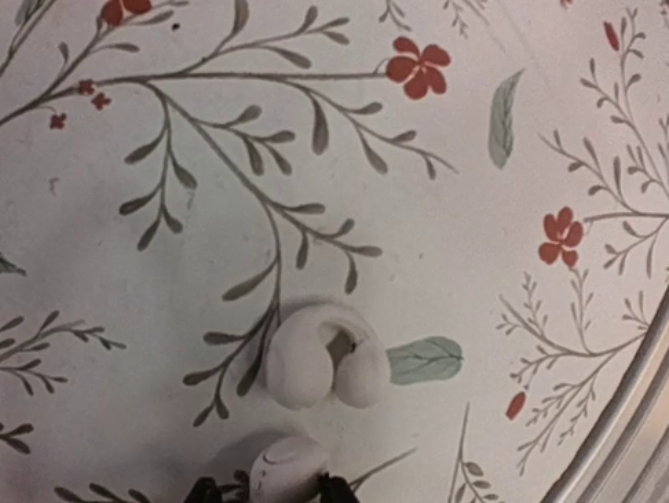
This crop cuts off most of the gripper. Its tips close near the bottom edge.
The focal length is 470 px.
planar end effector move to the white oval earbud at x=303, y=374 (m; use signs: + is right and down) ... (0.006, -0.027)
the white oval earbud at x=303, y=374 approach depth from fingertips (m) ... 0.010
